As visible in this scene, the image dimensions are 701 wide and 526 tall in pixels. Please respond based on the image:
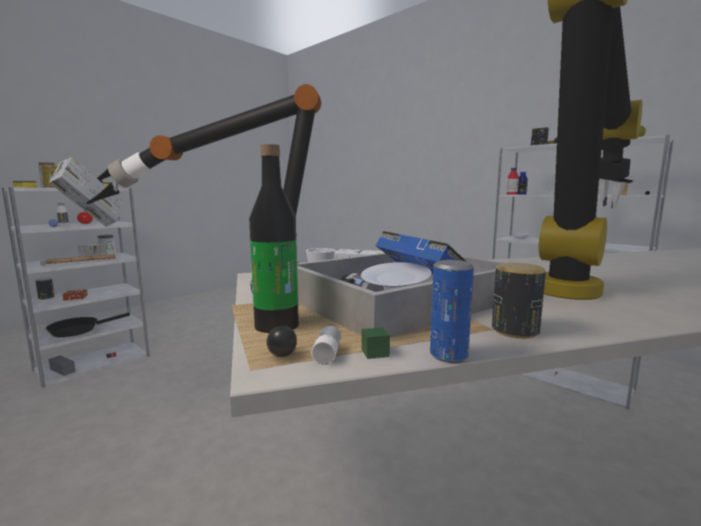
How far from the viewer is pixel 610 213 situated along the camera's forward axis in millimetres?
2387

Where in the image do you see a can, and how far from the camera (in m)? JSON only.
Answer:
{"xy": [451, 310], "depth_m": 0.497}

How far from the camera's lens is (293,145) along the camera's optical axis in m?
0.982

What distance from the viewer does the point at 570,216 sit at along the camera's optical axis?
0.808 meters

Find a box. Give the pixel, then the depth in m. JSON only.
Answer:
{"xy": [415, 250], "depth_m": 0.756}

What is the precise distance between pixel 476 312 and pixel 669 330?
0.309m

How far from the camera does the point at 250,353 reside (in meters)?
0.543

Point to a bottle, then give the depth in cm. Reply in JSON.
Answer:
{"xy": [273, 250], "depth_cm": 59.5}

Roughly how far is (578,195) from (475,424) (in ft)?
3.980

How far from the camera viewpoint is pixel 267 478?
134.4cm

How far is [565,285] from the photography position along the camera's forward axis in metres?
0.817

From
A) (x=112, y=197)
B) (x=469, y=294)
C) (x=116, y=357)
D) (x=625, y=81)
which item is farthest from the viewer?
(x=116, y=357)

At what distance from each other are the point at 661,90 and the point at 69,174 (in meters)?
2.849

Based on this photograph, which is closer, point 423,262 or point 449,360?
point 449,360

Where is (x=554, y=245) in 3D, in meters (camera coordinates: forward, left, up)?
(0.836, -0.450, 0.040)

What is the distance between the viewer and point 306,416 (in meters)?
1.711

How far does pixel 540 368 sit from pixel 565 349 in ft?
0.165

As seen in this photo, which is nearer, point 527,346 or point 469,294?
point 469,294

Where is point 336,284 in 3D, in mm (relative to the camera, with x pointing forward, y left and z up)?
(656, 25, -37)

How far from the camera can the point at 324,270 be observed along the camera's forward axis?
0.853 metres

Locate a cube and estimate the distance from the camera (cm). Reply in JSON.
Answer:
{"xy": [375, 343], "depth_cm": 52.3}
